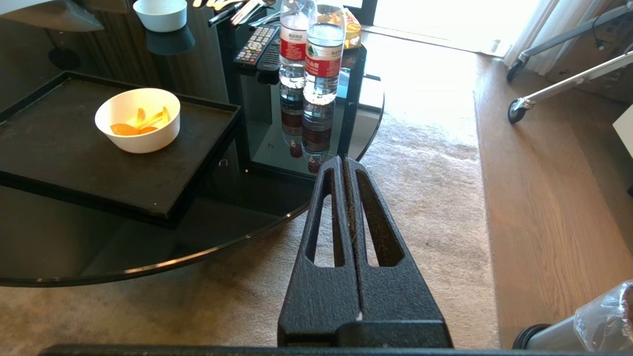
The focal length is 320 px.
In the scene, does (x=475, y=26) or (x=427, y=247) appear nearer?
(x=427, y=247)

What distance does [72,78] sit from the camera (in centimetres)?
60.0

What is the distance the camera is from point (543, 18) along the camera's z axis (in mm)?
1474

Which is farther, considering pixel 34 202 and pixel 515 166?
pixel 515 166

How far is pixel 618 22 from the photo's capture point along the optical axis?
1.358 metres

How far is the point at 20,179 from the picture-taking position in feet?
1.438

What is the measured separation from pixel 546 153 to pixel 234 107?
126.5 cm

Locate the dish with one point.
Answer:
[137, 119]

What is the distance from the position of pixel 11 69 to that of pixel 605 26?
6.728 feet

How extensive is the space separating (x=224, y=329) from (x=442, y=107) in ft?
3.978

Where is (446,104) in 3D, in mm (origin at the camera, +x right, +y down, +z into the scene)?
(569, -336, 1423)

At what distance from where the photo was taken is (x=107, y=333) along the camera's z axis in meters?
0.712

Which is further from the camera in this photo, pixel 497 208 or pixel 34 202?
pixel 497 208

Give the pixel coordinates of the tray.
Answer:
(59,143)

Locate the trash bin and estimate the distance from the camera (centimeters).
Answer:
[588,326], 61.6 centimeters

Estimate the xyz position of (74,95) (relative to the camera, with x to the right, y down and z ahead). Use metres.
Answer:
(-0.440, -0.150, 0.565)

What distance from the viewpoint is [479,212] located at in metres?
1.043

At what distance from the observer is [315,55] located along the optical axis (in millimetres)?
542

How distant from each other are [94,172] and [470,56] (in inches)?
72.73

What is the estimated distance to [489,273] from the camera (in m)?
0.907
